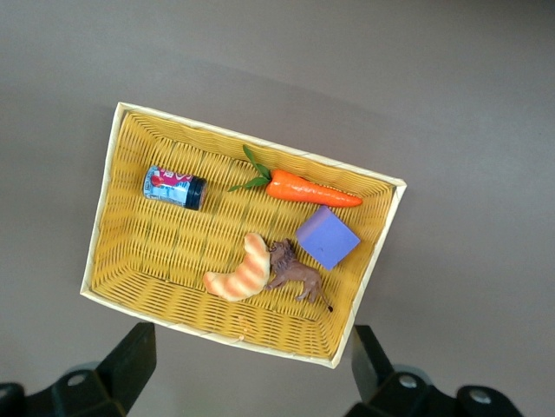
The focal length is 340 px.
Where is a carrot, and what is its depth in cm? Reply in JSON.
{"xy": [284, 186], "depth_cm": 47.2}
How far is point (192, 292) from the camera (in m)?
0.530
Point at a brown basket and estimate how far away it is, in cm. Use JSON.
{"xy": [153, 248], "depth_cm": 52.1}
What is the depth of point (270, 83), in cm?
48.1
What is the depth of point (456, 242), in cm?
52.7
